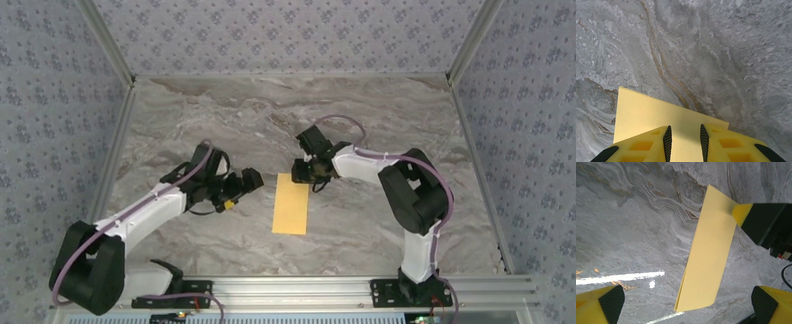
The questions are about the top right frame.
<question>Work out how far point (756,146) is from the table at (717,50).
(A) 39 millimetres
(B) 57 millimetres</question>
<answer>B</answer>
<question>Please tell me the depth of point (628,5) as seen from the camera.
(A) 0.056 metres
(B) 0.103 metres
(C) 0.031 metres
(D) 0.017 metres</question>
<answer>B</answer>
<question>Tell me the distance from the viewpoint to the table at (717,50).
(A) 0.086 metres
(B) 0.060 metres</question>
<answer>A</answer>
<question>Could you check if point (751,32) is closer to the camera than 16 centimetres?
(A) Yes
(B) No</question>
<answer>A</answer>
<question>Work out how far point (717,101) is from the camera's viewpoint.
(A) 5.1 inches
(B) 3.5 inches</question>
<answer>B</answer>
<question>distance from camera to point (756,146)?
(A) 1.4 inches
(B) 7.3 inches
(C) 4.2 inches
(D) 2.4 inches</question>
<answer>D</answer>
